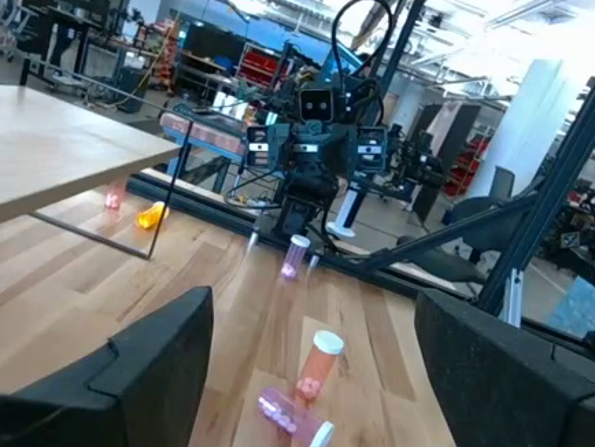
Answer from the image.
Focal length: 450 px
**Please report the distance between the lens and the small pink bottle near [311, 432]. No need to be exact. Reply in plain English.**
Around 37cm.

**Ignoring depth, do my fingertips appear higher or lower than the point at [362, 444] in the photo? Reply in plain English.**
In the photo, the fingertips appear higher than the point at [362, 444].

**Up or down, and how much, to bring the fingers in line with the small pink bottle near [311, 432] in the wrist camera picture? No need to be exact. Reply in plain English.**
Should be 23cm down.

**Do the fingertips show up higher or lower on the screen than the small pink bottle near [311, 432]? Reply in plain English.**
In the camera image, the fingertips appear higher than the small pink bottle near [311, 432].

